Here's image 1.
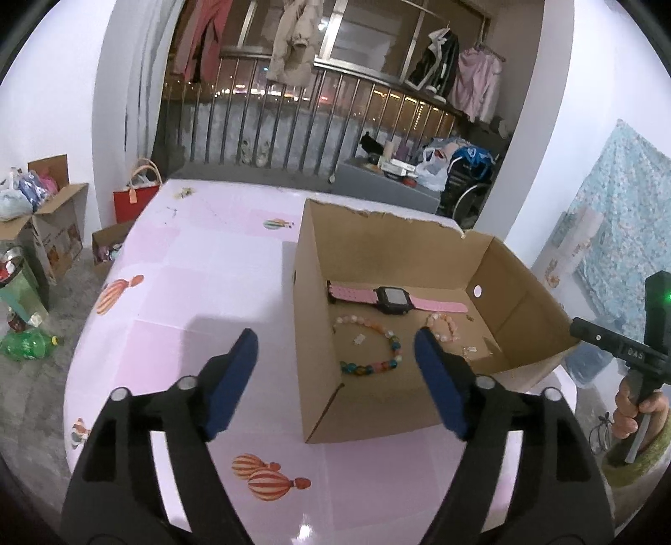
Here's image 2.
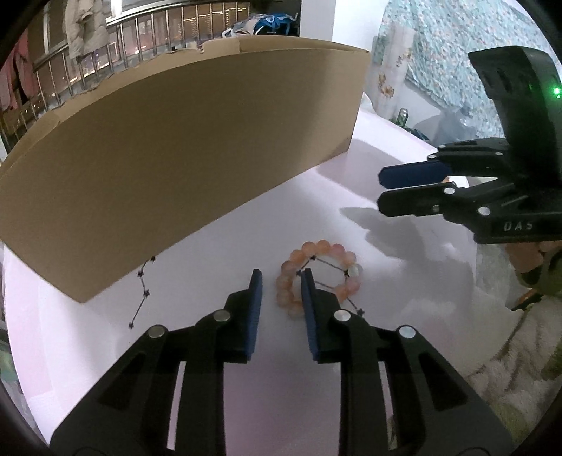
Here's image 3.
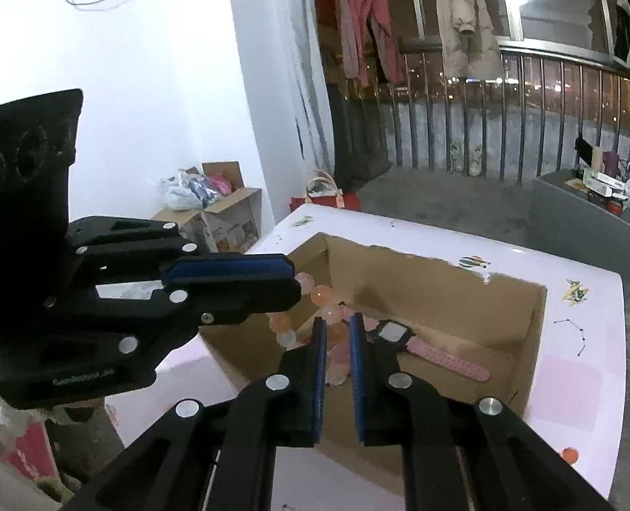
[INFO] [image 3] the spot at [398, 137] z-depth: 222 centimeters.
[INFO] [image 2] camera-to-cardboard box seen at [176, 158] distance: 10 centimeters.
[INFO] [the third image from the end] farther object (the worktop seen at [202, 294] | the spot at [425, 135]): The spot at [425, 135].
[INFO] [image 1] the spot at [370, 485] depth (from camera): 15 centimeters.
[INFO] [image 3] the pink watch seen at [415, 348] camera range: 33 centimeters.
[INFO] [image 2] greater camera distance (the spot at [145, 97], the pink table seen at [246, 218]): The pink table seen at [246, 218].
